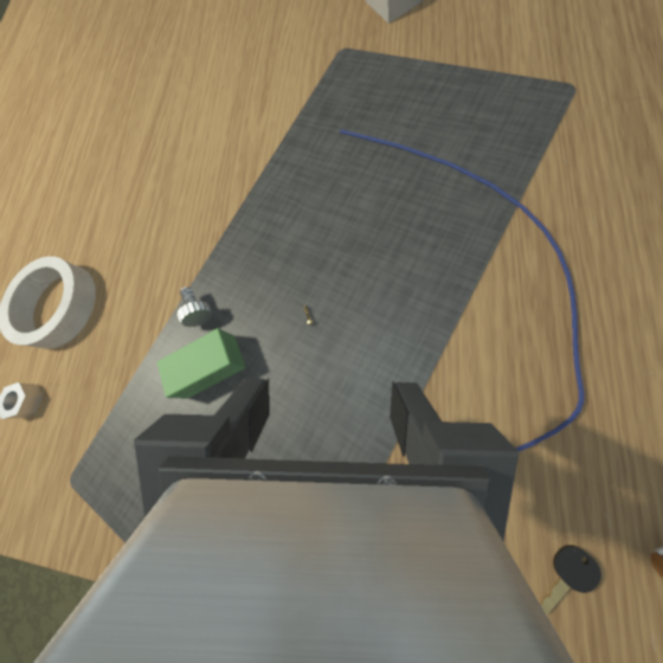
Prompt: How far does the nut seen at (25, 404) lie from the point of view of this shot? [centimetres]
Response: 30.4 centimetres

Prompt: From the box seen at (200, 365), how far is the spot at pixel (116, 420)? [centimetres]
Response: 11.9 centimetres

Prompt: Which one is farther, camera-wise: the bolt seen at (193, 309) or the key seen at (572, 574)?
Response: The bolt

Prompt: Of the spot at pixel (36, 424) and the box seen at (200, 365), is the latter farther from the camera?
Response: No

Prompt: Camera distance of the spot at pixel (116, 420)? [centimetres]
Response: 28.9 centimetres

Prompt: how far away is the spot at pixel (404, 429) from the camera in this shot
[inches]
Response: 4.7 inches

